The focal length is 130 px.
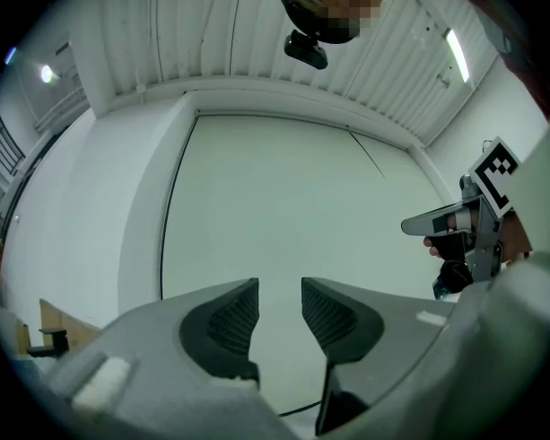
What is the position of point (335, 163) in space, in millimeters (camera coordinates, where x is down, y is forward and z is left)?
(-443, 968, -476)

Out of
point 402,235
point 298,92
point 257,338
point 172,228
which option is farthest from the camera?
point 298,92

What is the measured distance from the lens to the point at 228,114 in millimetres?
1037

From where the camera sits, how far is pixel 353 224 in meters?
0.741

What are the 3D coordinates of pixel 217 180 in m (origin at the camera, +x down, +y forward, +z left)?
(-0.221, 0.701, 0.320)

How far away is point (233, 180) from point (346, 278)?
781 mm

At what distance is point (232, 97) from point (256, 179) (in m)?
0.968

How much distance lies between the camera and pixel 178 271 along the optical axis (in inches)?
18.73

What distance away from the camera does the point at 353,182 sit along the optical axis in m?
0.911

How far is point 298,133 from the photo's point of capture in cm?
107.8

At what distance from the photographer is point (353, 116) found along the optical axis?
127.5 cm

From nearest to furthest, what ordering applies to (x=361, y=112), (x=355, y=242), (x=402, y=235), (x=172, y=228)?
(x=172, y=228) < (x=355, y=242) < (x=402, y=235) < (x=361, y=112)

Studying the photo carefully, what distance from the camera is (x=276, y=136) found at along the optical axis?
98.7cm

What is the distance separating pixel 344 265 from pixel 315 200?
0.387 metres

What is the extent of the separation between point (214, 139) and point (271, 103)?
2.382 feet

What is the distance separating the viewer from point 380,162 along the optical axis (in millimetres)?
1200

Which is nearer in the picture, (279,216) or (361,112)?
(279,216)

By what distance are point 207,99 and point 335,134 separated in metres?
1.331

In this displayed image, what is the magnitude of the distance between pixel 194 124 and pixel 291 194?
104.4 cm

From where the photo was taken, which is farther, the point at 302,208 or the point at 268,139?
the point at 268,139

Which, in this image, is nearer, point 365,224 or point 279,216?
point 279,216

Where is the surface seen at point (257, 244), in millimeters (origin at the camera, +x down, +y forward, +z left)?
(110, 591, 75)

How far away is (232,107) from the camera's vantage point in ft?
3.376
